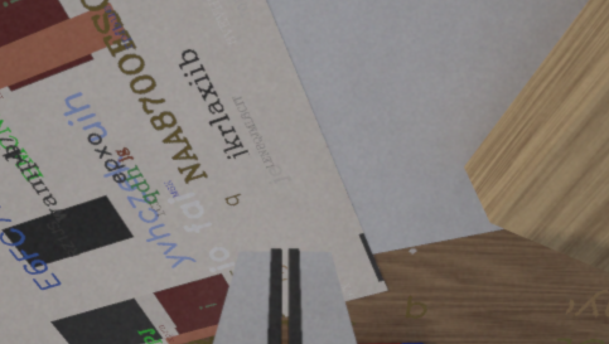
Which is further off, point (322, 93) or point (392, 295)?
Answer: Point (392, 295)
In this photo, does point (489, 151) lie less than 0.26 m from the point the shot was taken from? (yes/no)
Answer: Yes
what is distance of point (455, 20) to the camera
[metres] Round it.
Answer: Around 0.14 m
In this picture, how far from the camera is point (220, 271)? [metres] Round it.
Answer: Around 0.19 m
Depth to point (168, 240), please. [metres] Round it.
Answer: Around 0.18 m
